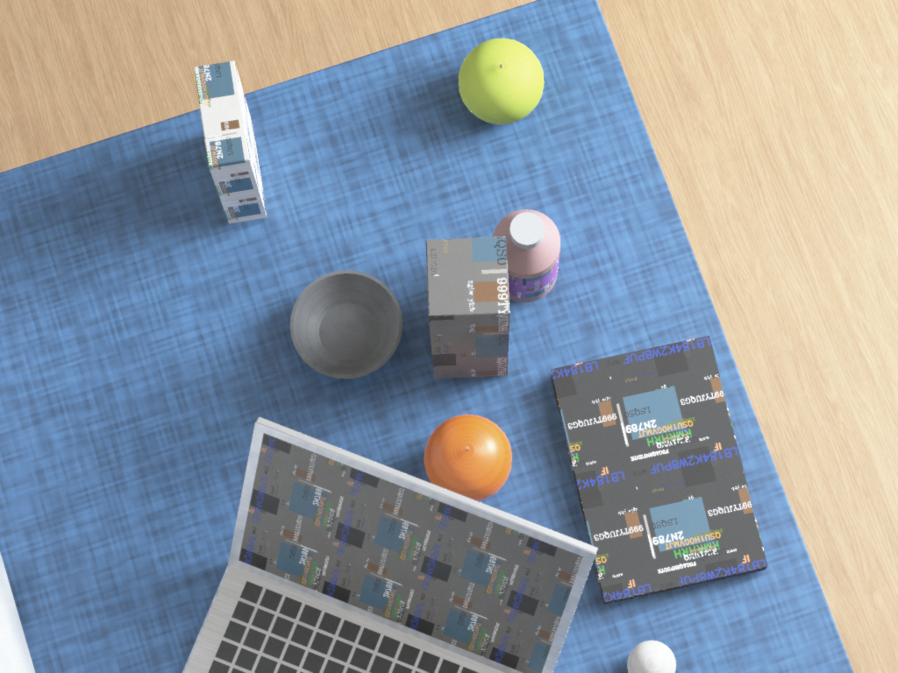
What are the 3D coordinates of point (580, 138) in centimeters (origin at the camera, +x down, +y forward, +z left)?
(-18.8, 219.5, -12.4)

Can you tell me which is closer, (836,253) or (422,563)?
(422,563)

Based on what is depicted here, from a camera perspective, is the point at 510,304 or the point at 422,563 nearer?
the point at 422,563

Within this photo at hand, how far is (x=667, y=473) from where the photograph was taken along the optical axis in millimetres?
2090

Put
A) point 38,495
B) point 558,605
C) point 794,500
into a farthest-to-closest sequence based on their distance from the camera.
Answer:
1. point 794,500
2. point 38,495
3. point 558,605

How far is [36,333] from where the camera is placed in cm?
215.4

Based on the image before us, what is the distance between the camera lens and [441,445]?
6.736ft

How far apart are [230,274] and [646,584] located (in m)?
0.48

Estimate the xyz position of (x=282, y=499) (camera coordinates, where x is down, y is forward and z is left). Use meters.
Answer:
(0.141, 2.005, 0.144)

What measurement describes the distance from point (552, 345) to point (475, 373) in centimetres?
7.8

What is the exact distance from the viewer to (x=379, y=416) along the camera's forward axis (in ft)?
6.99

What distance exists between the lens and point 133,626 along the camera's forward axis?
6.835 ft

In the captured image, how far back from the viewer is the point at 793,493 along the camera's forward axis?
8.984ft

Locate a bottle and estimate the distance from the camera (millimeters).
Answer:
(530, 253), 2049 millimeters

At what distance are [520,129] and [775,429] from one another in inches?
28.17

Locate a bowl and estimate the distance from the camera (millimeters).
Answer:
(346, 324), 2148 millimeters

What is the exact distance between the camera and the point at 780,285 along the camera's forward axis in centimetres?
280.3

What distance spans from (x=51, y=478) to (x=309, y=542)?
26.2cm

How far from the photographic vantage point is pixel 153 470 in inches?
83.45
